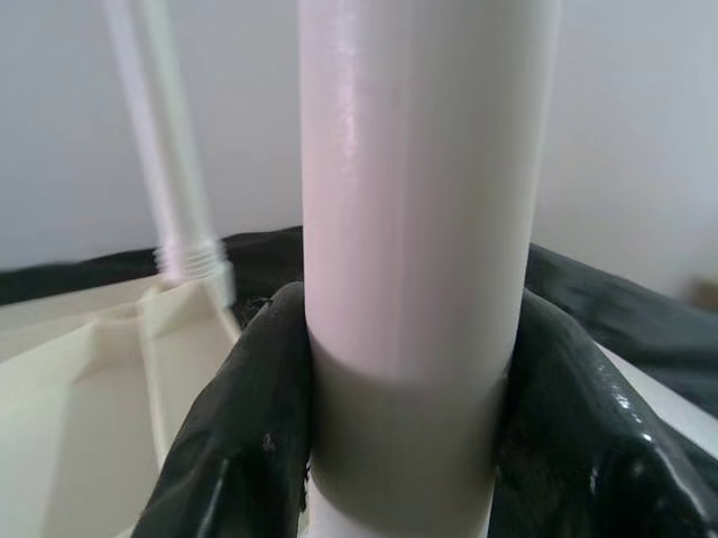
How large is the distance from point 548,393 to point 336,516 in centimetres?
4.1

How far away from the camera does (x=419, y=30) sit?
0.177ft

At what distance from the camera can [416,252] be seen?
5.9 cm

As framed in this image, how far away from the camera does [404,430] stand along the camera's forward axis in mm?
66

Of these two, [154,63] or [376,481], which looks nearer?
[376,481]

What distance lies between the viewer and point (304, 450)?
66mm

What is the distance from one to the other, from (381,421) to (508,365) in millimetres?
21

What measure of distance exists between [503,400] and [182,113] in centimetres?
50.7

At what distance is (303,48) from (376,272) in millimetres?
34

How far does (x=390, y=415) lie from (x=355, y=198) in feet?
0.103

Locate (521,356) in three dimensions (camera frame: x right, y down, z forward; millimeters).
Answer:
(24, 14, 68)

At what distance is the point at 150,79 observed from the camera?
47.3cm

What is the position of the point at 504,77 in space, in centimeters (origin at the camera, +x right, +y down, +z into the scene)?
(1.8, -2.3, 5.6)

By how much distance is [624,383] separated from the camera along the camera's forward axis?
60 millimetres

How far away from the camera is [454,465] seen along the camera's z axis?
0.069 meters

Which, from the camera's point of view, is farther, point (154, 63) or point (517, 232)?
point (154, 63)

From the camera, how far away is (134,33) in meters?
0.456

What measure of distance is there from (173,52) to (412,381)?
1.682 ft

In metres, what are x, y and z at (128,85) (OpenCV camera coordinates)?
(-0.241, -0.185, 0.470)

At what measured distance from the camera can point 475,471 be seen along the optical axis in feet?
0.233
